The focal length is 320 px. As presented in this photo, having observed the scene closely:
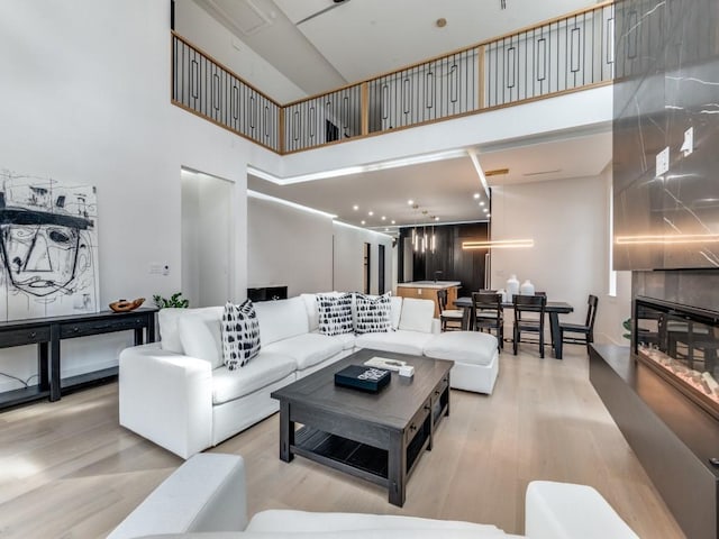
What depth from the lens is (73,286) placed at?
10.3 ft

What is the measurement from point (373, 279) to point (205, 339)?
10537 millimetres

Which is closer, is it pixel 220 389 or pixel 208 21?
pixel 220 389

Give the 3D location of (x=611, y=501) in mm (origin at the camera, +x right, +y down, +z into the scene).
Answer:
(1291, 1187, 1657)

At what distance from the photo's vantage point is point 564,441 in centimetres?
223

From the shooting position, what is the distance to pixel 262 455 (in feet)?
6.70

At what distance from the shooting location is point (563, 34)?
17.7 ft

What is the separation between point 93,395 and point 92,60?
335cm

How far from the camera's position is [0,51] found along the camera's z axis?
277 centimetres

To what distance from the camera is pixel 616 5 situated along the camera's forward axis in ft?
10.1

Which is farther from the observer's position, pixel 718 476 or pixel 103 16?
pixel 103 16

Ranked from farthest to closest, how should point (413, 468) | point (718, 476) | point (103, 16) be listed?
point (103, 16)
point (413, 468)
point (718, 476)

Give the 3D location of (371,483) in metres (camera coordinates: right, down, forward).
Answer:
(0.07, 1.19, 1.80)

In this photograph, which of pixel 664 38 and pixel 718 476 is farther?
pixel 664 38

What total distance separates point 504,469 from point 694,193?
5.78 feet

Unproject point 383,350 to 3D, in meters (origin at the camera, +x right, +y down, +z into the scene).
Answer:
(0.23, 0.78, 3.12)

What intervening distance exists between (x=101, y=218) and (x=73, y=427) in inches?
82.4

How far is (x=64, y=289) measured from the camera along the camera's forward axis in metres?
3.09

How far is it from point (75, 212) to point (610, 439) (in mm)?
4955

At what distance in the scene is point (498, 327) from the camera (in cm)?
454

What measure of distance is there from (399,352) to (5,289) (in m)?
3.55

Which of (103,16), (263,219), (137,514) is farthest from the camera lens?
(263,219)

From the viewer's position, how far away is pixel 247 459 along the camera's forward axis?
1992 mm
